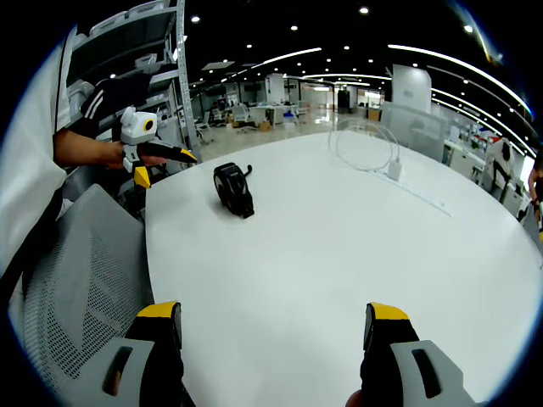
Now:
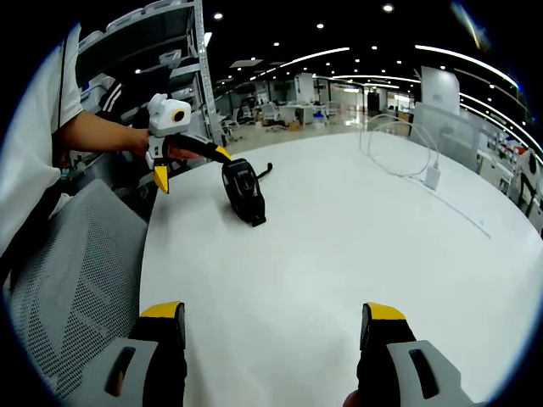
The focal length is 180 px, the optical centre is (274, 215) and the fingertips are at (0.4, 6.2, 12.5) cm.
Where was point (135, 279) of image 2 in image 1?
[141, 276]
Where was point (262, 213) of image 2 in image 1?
[251, 207]
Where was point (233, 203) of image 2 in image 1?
[225, 200]
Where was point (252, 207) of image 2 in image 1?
[242, 202]
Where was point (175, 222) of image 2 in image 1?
[171, 220]
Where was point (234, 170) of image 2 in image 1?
[226, 172]
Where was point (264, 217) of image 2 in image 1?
[252, 210]
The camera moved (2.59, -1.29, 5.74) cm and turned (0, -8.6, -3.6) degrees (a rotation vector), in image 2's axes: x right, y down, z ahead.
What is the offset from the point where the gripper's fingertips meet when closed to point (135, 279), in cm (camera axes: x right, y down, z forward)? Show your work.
Same point in image 1: (141, 276)
Lens distortion: too large to triangulate
Depth ≈ 21.7 cm
Right of the camera ≈ -22.9 cm
Down from the camera ≈ 10.5 cm
Offset = (right, down, depth) − fingertips = (-22.9, 10.5, 21.7) − (0.4, 6.2, 12.5) = (-23.3, 4.3, 9.2) cm
Would closing now pinch that exact spot? no
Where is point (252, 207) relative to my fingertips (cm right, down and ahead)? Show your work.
Same point in image 1: (242, 202)
Lens distortion: small
Corrected for the turn = (242, 202) rotated by (0, 8.6, 3.6) degrees = (270, 201)
Parallax in x = 270 − 252 = 18 px
Pixels from centre = 270 − 274 = -4 px
Depth = (focal length × move right − pixels from centre × move ahead) / parallax = (180 × 2.59 − (-4) × 5.74) / 18 = (466.2 − (-22.96)) / 18 = 489.16 / 18 = 27.2 cm
Right of the camera = (x − centre x) × depth / focal length = (252 − 274) × 27.2 / 180 = -3.3 cm
Down from the camera = (y − centre y) × depth / focal length = (207 − 215) × 27.2 / 180 = -1.2 cm
Offset = (right, down, depth) − fingertips = (-3.3, -1.2, 27.2) − (0.4, 6.2, 12.5) = (-3.7, -7.4, 14.7) cm
Would closing now pinch that exact spot? no
